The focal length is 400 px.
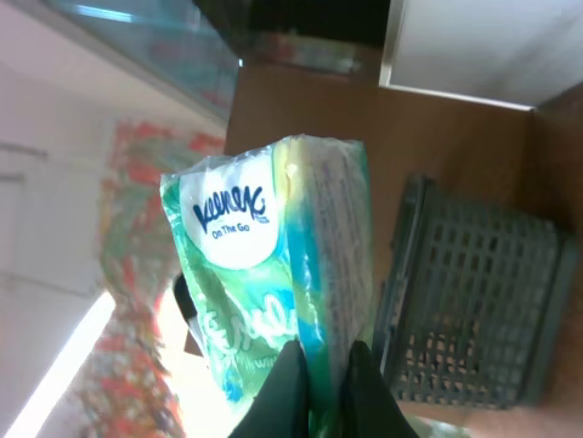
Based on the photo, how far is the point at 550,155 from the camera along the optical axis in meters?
0.755

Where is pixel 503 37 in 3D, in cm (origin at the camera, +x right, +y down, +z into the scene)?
(35.3, -30.3, 62.3)

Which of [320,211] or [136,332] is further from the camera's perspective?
[136,332]

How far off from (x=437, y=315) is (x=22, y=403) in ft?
8.465

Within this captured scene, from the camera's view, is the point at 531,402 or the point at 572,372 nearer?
the point at 572,372

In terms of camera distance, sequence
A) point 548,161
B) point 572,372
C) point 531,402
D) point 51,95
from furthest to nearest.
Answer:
point 51,95, point 548,161, point 531,402, point 572,372

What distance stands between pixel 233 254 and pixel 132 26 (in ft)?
5.329

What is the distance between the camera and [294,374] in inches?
2.97

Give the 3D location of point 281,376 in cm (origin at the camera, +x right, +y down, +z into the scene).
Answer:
(-0.2, 3.0, 7.5)

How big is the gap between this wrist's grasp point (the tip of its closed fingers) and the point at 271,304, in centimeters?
1.9

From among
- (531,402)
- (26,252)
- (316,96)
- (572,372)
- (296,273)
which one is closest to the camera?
(296,273)

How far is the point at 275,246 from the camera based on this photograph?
0.299 ft

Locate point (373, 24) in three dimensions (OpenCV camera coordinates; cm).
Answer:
(19.2, -45.1, 89.9)

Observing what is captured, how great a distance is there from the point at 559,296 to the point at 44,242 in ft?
7.858

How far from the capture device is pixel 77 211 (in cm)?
223.1

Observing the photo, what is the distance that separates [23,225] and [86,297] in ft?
1.610

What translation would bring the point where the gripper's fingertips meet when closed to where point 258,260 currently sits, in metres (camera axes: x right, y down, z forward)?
(-0.016, -0.024, 0.003)

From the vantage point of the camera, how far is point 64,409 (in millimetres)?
2357

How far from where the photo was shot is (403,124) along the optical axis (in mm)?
956

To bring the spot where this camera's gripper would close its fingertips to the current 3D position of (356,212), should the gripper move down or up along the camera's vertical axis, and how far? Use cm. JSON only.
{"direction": "up", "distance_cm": 3.6}

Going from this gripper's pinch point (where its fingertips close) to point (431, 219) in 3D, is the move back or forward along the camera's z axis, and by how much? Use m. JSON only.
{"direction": "forward", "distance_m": 0.535}

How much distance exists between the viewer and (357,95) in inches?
38.29

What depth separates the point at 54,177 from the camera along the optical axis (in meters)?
2.166

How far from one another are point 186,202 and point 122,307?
7.842 feet

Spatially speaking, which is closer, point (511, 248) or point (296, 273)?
point (296, 273)

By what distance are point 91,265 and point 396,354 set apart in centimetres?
203.9

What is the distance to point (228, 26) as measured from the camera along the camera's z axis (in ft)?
3.450
